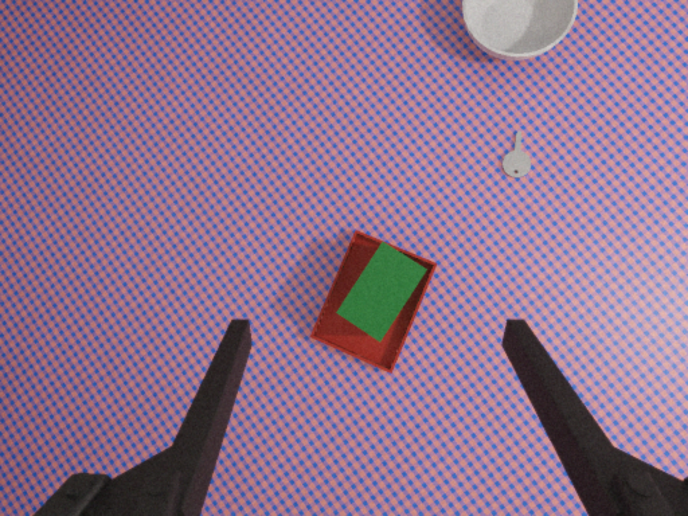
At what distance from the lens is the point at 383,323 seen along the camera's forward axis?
371 mm

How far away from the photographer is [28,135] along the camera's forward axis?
0.48 metres

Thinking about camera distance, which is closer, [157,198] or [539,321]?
[539,321]

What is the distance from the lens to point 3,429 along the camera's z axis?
0.45m

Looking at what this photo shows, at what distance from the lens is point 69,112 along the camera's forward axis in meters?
0.47

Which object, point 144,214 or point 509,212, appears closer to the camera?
point 509,212

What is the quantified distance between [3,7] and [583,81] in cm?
65.3

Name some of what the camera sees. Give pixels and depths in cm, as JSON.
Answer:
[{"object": "key", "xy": [516, 160], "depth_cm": 42.4}, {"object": "tray", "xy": [351, 336], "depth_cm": 42.4}, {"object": "block", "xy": [382, 290], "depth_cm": 37.4}, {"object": "bowl", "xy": [518, 26], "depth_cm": 43.6}]

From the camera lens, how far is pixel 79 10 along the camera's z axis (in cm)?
48.4

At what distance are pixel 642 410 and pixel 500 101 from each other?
329 millimetres

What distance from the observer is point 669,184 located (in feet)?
1.36

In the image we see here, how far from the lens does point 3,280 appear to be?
1.522 ft

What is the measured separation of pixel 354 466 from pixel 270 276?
207 mm

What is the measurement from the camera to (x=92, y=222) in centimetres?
46.1

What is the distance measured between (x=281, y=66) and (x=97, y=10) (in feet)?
0.75

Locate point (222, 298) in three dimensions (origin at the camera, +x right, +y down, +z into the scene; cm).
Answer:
(-12.7, 4.3, 44.1)

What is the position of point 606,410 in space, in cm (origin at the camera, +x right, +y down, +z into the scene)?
(24.9, 14.4, 40.1)
